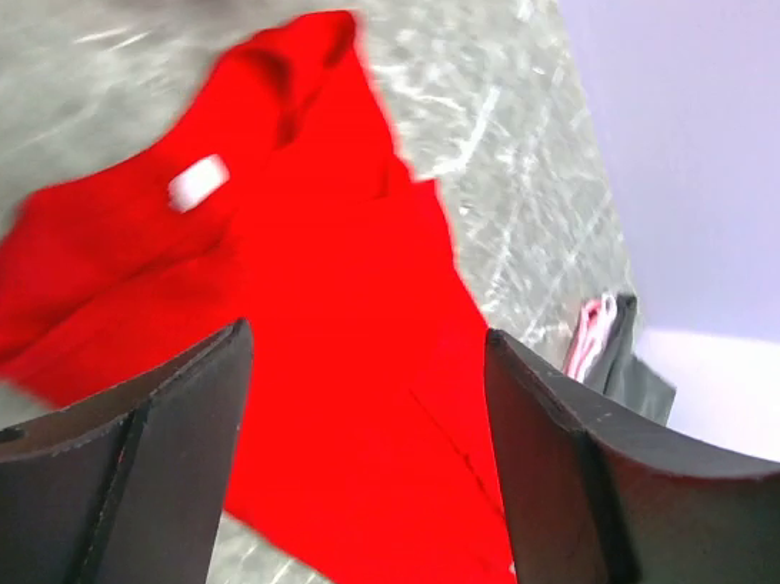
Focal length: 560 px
Operator: If the robot picked up the little white tag at column 193, row 186 and carried it over to the red cloth at column 365, row 471, would it move up or down in the image?
Robot: down
Operator: Answer right or left: which side of the gripper is the little white tag at column 193, row 186 on in the image?
Robot: left
Operator: From the camera's view, does the red cloth at column 365, row 471 sit to the right or to the left of the little white tag at column 193, row 186?
Robot: right
Operator: Does moving the little white tag at column 193, row 186 to where the red cloth at column 365, row 471 is mean moving it farther from the camera or closer to the camera?
Robot: farther
